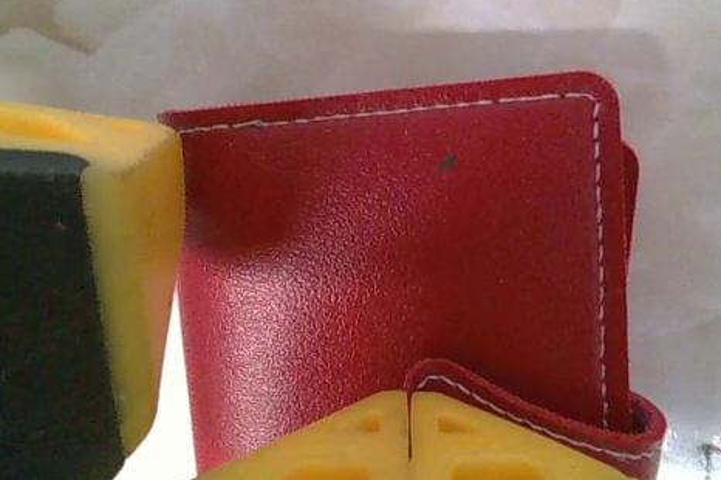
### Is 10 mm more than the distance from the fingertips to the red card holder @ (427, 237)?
No.

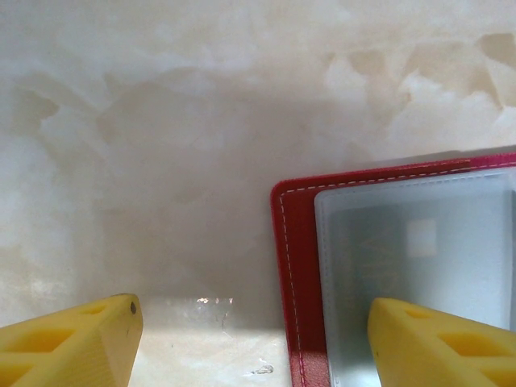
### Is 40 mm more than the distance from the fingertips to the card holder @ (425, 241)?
No.

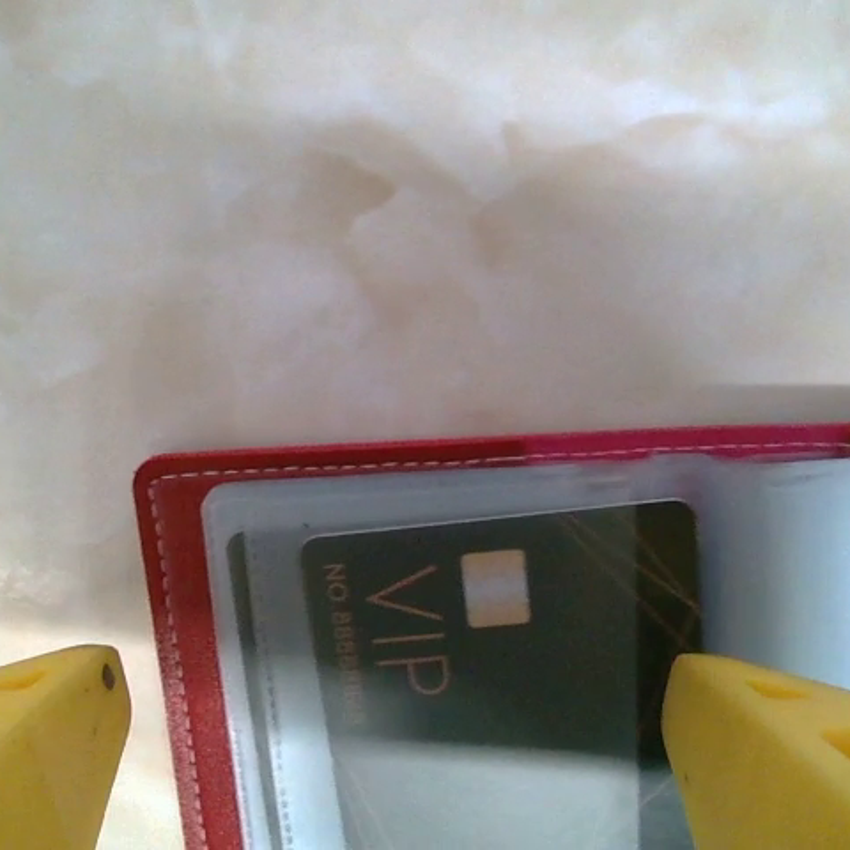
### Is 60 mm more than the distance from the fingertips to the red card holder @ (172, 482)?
Yes.

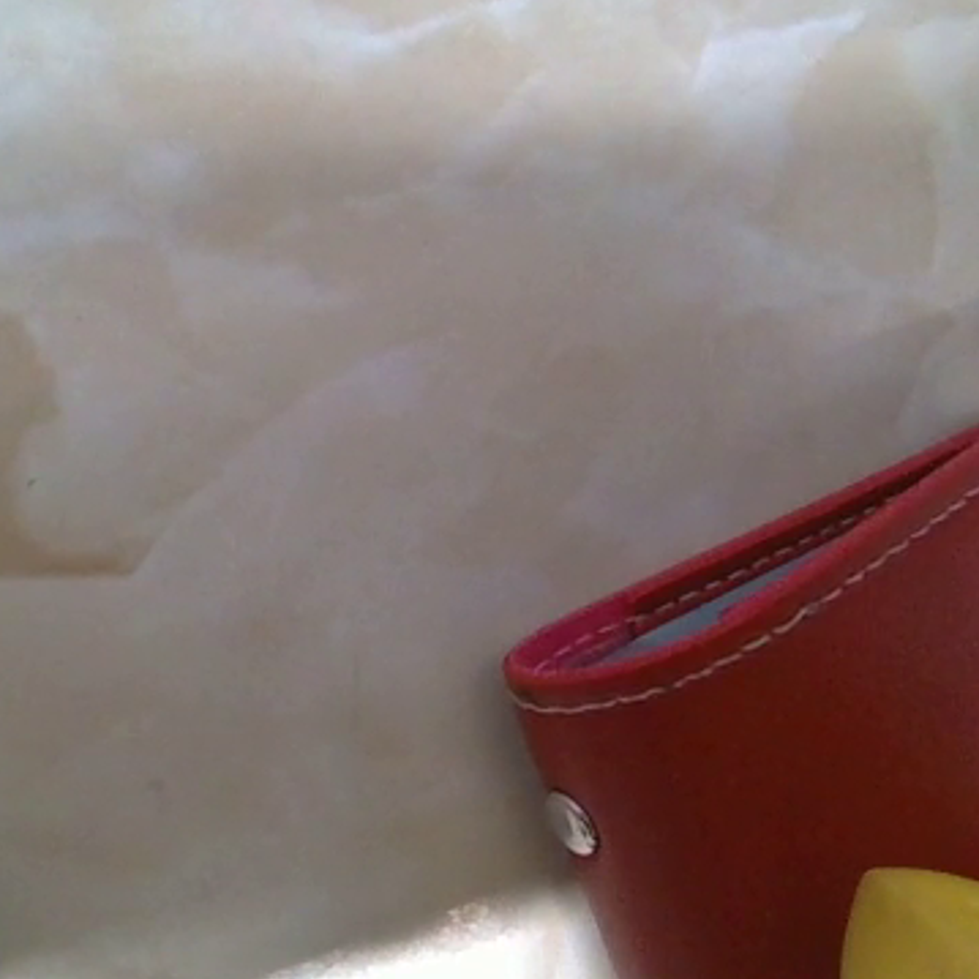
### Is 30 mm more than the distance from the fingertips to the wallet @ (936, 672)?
No.

